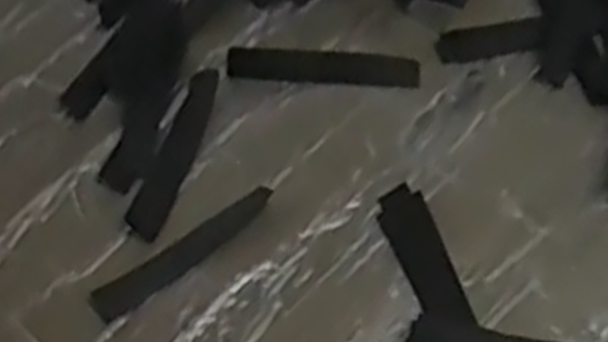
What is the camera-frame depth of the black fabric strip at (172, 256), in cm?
44.0
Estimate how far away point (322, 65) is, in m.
0.477
